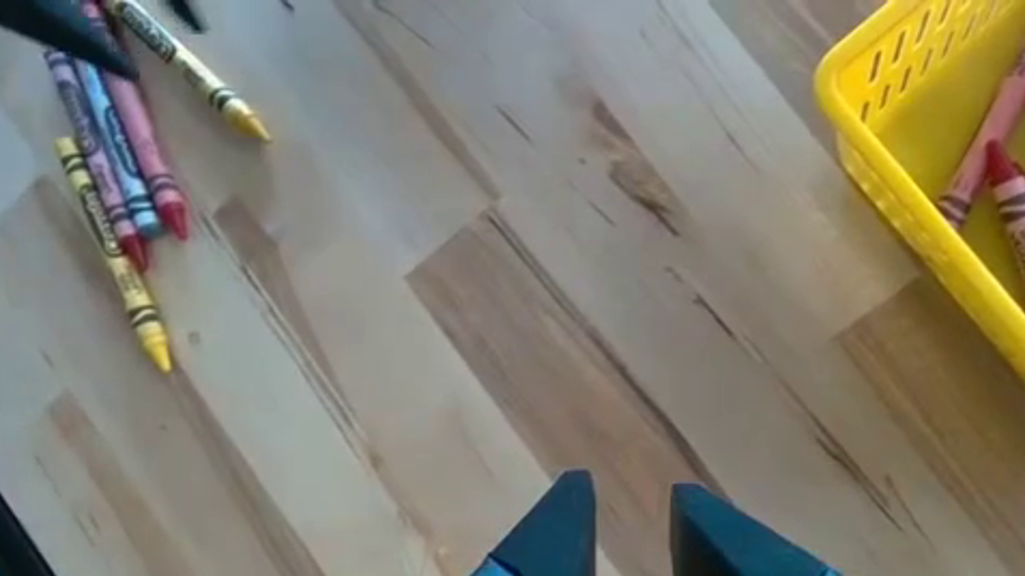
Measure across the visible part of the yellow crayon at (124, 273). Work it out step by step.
Actual span ≈ 9.3 cm
Endpoints: (65, 137), (168, 372)
Span in pixels = √((168 − 65)² + (372 − 137)²) = 257 px
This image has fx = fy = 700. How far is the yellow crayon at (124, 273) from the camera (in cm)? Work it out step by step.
Distance from the camera = focal length × actual span / span in pixels = 700 × 9.3 / 257 = 25.3 cm
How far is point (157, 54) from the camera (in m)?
0.244
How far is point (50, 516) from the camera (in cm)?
26.6
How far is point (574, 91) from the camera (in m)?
0.226
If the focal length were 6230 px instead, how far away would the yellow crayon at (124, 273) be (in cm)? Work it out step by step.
Distance from the camera = focal length × actual span / span in pixels = 6230 × 9.3 / 257 = 225.4 cm
